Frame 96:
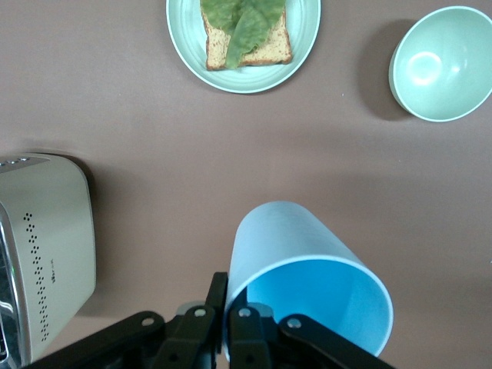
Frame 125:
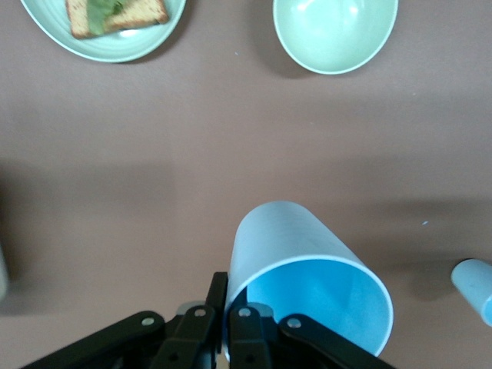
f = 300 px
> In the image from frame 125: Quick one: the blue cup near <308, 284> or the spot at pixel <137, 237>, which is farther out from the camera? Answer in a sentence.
From the camera's viewpoint, the farther of the spot at pixel <137, 237> and the blue cup near <308, 284> is the spot at pixel <137, 237>.
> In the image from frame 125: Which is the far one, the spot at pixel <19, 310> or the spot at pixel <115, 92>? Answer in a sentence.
Of the spot at pixel <19, 310> and the spot at pixel <115, 92>, the one sitting further away is the spot at pixel <19, 310>.
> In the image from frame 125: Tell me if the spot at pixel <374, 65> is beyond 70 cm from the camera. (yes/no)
no
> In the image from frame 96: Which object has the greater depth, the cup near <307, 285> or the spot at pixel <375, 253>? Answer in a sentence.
From the camera's viewpoint, the farther of the cup near <307, 285> and the spot at pixel <375, 253> is the spot at pixel <375, 253>.
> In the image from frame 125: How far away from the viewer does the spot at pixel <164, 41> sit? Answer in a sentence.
From the lens, the spot at pixel <164, 41> is about 37.5 cm away.
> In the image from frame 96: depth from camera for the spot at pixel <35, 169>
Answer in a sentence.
From where the picture was taken, the spot at pixel <35, 169> is about 36.7 cm away.
